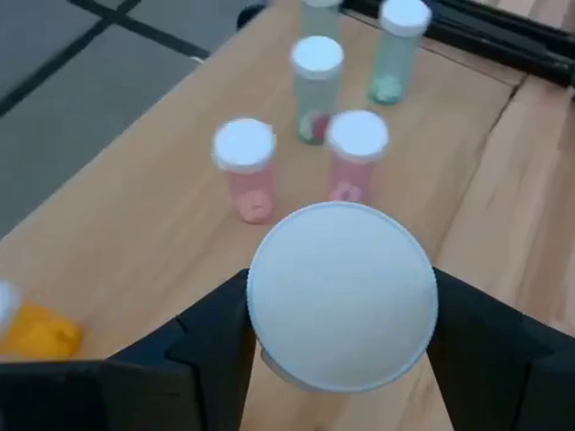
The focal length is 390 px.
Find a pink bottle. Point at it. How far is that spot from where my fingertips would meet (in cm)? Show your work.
Where the fingertips would meet: pixel (334, 287), depth ~ 11.0 cm
Pink bottle: pixel (244, 138), depth ~ 17.4 cm
Ahead = object depth - fingertip depth = 17.4 - 11.0 = 6.4 cm
Right of the fingertips ~ -3.4 cm
Down from the fingertips ~ -5.5 cm
Total distance = sqrt(ahead**2 + right**2 + down**2) = sqrt(6.4**2 + (-3.4)**2 + (-5.5)**2) = 9.1 cm
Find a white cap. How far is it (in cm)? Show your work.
Location: (316, 52)
Edges: (291, 58), (343, 58)
Size in pixels = 343 - 291 = 52 px
Physical size ~ 2.7 cm
Distance from the camera = focal length * physical size / size in pixels = 390 * 2.7 / 52 = 20.2 cm
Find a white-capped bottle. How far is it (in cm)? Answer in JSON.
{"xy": [399, 49], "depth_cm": 23.0}
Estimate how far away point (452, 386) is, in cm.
8.4
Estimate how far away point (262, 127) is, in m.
0.176
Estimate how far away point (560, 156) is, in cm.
42.4
